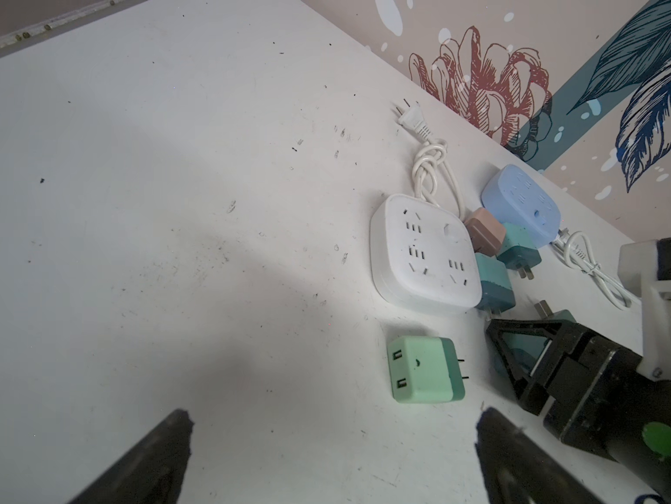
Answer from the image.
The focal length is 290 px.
If the picture were mirrored top-to-bottom, would the teal plug at (498, 295) then sit nearer the top edge than the light green two-tone cube plug at (425, 373)? -> No
For a grab at the centre of this view, which way would the grab be too far relative to the teal plug at (498, 295), right or left? -> Left
